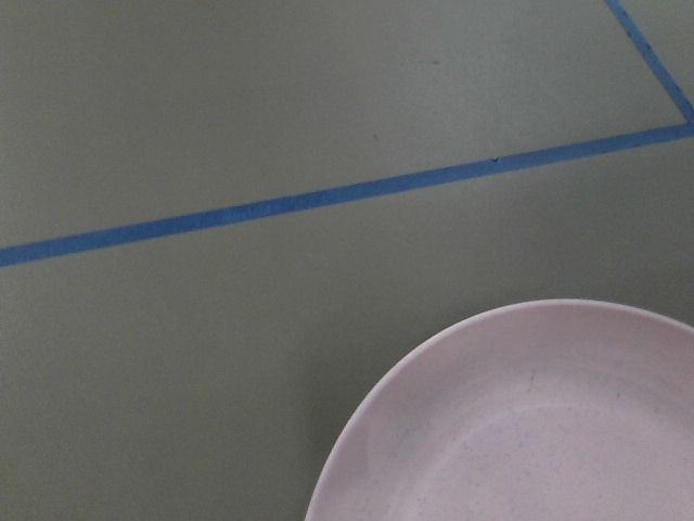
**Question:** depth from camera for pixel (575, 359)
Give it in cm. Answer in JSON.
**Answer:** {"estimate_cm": 21.6}

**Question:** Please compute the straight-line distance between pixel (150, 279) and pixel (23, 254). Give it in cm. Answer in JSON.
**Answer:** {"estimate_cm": 6.1}

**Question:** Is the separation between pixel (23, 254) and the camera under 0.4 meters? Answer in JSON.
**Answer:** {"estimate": true}

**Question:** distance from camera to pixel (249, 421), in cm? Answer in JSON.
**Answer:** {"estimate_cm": 21.3}

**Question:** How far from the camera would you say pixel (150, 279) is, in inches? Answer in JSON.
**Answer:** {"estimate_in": 9.3}

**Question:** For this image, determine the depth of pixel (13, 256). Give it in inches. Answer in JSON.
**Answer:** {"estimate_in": 9.3}

